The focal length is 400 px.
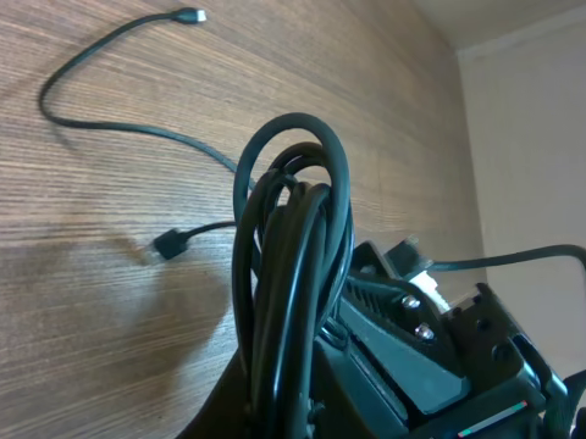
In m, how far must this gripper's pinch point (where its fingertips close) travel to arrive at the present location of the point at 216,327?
0.18

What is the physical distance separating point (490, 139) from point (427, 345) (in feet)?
2.62

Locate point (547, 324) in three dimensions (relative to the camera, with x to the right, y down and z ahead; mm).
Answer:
(498, 207, 781)

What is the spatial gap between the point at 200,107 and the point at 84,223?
0.12 m

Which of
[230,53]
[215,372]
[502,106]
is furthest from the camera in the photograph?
[502,106]

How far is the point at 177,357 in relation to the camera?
239mm

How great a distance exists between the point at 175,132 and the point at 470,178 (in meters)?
0.72

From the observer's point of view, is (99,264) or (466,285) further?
(466,285)

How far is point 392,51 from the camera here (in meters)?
0.57

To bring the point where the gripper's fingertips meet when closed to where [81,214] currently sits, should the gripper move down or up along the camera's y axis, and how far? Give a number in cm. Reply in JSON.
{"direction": "up", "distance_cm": 3.7}

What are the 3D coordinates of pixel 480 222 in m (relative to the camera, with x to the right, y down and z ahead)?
(0.397, 0.007, 0.847)

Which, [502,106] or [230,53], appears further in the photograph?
[502,106]

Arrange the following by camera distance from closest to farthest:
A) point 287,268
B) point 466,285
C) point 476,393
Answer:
point 287,268 < point 476,393 < point 466,285

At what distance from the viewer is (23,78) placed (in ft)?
0.62

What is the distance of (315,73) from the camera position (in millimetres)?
404

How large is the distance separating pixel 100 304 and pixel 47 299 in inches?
1.06

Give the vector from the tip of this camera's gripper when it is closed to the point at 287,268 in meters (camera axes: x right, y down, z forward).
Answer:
(0.002, -0.024, -0.014)

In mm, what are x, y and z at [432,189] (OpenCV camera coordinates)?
(223, -48, 638)

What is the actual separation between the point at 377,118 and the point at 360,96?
45 millimetres

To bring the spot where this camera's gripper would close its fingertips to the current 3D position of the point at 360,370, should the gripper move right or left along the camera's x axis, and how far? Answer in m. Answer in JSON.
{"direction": "right", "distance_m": 0.030}

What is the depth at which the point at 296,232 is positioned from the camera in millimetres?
86

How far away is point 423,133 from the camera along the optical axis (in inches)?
24.92

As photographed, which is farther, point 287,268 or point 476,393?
point 476,393

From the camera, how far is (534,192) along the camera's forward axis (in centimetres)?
79.3

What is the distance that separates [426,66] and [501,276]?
0.46 meters

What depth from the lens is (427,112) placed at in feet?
2.17

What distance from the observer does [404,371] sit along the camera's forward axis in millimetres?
153
